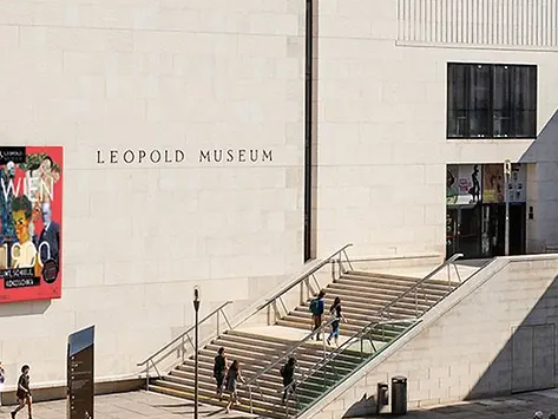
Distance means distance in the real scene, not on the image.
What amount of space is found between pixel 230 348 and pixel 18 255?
20.1ft

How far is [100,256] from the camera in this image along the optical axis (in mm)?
44205

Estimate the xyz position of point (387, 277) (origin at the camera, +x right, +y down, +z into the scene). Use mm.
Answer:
(2867, 1800, 47410)

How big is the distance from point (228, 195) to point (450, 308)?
21.8 feet

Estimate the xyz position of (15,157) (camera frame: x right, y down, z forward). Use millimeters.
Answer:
(-6186, -1229, 42516)

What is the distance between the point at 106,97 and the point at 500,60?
42.5 feet

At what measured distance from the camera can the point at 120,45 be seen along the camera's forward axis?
44.2m

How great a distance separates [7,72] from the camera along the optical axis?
140 ft

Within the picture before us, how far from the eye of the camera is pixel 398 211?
50.1 metres

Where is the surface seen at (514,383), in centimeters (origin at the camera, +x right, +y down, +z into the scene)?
(597, 438, 4547)

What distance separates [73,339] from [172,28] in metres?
10.5

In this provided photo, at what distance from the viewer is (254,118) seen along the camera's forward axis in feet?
154

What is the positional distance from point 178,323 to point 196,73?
636cm

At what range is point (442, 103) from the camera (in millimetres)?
50395

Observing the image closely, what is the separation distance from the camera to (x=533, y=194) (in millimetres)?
52558

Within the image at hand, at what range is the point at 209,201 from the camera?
46.1 metres

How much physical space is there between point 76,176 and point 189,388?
592cm

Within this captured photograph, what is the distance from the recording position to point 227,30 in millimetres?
46081
